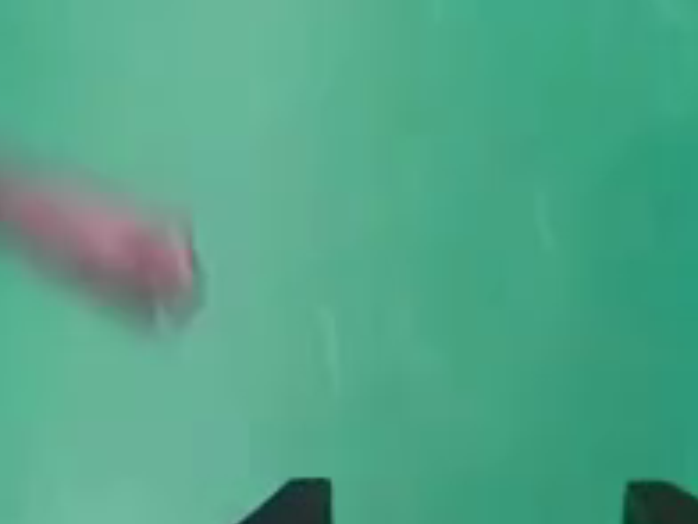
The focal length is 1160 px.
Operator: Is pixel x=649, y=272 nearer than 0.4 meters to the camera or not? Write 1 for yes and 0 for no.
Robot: 1
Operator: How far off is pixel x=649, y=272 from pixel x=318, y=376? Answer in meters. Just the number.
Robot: 0.063
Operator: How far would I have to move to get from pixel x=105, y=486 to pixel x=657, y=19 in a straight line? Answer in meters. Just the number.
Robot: 0.137
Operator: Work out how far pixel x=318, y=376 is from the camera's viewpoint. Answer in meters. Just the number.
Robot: 0.200
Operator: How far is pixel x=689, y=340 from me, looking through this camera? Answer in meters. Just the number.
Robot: 0.203
